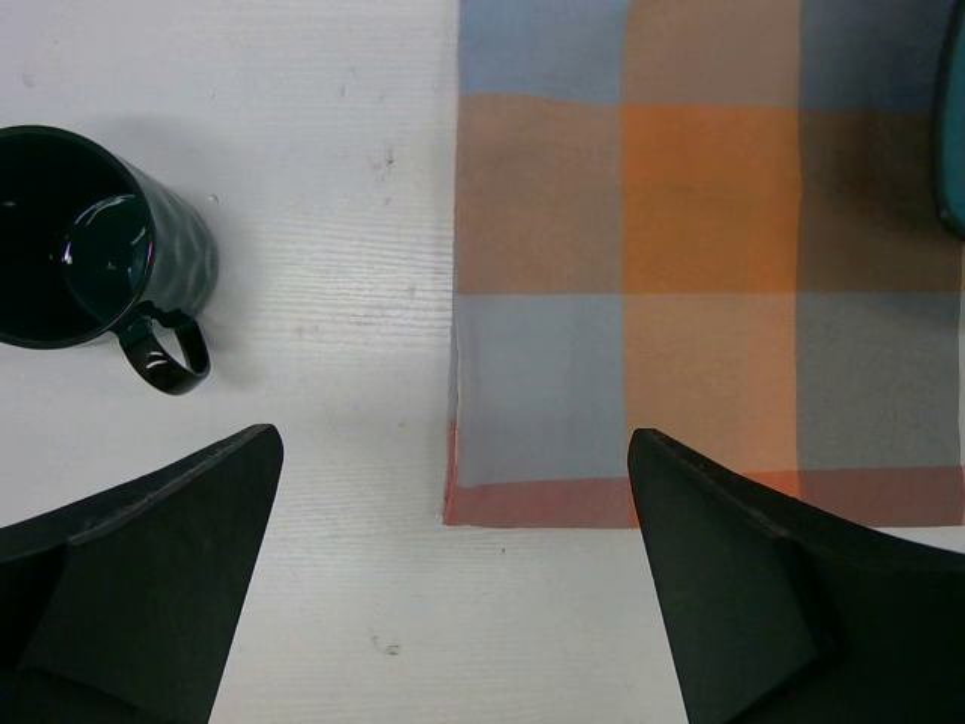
Query: Suppose the picture is rotated 270 degrees clockwise. Is the dark mug at 106,252 then in the top or bottom half?
[A] bottom [B] top
Result: [A]
Query: If the gripper sweeps from the far right of the camera view to the far left, does it pass the dark mug at 106,252 before or after passing its current position?
[A] before [B] after
Result: [B]
Query: If you kept only the pixel columns with index above width / 2, would the part of the cloth at 704,255 still be visible?
[A] no [B] yes
Result: [B]
